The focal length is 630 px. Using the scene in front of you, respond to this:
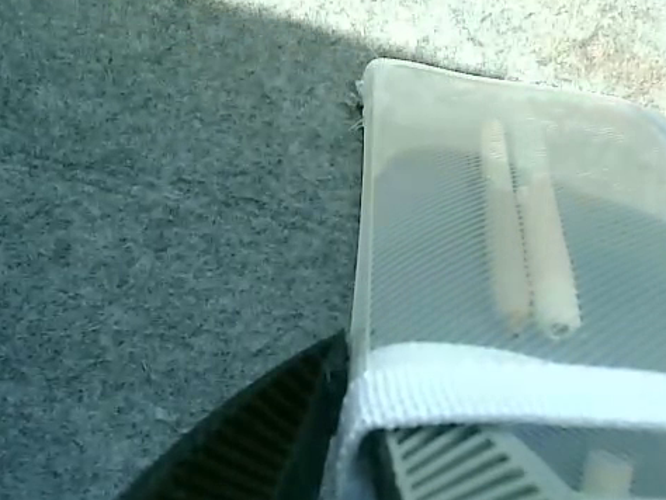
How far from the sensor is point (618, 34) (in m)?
0.281

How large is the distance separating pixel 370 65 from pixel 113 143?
0.119 m

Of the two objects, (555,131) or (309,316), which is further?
(309,316)

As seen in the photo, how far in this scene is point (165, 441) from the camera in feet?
0.937

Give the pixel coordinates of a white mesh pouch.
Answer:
(578,246)

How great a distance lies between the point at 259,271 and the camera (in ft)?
0.936

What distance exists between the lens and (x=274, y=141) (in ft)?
0.939

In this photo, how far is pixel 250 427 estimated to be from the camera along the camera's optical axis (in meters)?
0.105

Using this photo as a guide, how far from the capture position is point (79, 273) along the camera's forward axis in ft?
0.946

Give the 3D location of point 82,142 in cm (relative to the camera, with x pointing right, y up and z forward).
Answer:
(-11.1, 4.7, 28.9)

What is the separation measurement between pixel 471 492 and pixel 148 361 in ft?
0.734

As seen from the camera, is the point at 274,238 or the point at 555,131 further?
the point at 274,238

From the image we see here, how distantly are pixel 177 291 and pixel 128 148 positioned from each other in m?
0.067

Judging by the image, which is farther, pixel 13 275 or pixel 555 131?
pixel 13 275

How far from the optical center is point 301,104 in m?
0.286

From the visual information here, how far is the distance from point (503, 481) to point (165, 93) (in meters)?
0.245

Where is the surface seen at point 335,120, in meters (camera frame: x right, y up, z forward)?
(0.001, 0.058, 0.285)

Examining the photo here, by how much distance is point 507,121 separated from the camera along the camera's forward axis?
26.2cm
